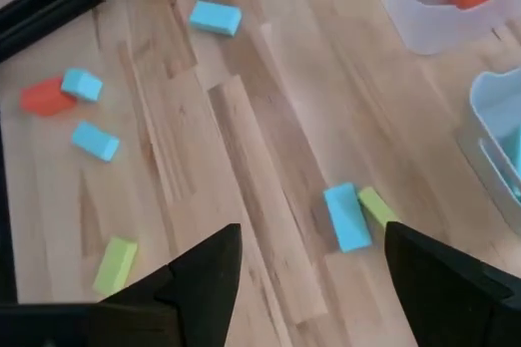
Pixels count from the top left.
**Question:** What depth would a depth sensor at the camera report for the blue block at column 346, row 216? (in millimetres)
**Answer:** Approximately 302 mm

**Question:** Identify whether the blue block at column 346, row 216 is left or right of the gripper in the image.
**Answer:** Right

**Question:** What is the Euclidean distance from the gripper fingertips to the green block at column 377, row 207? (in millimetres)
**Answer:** Approximately 185 mm

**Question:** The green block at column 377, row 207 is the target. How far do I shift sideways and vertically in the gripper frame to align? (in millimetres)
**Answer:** Right: 68 mm; down: 65 mm

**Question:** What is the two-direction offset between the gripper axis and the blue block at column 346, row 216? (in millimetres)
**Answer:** Right: 45 mm; down: 82 mm

